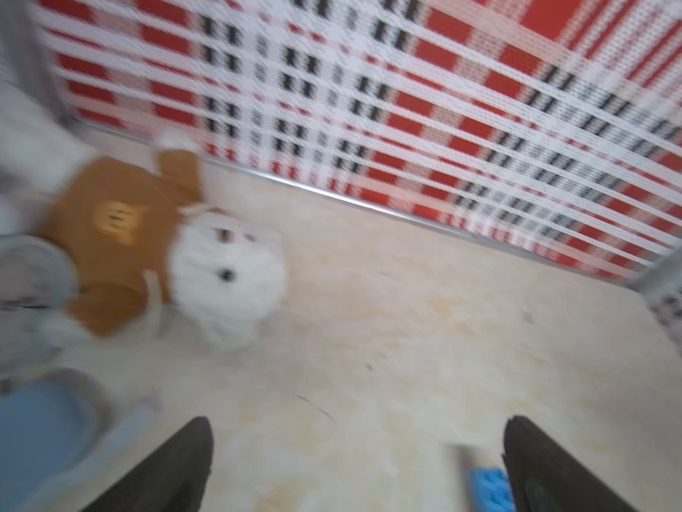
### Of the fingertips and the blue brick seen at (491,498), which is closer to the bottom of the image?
The blue brick seen at (491,498)

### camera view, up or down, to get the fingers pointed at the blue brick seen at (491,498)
Down

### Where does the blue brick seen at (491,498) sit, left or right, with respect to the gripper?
Right

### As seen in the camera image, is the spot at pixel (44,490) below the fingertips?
Yes

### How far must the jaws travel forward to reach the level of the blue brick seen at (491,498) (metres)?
About 0.092 metres

